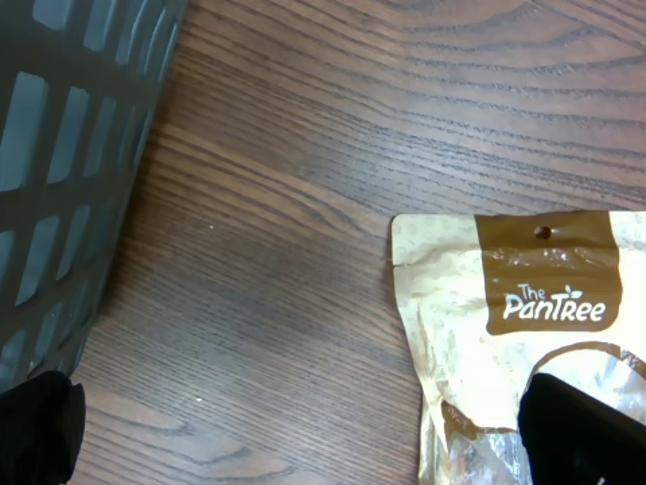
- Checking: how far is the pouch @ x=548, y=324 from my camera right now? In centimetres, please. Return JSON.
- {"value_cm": 23.3}
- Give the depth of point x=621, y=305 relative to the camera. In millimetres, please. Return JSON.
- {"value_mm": 233}
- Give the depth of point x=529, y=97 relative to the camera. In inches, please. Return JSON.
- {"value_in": 9.1}
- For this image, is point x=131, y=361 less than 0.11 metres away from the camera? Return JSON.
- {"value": false}
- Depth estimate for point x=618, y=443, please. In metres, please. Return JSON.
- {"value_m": 0.070}
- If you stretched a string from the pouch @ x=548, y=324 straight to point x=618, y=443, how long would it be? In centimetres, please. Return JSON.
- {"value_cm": 17.7}
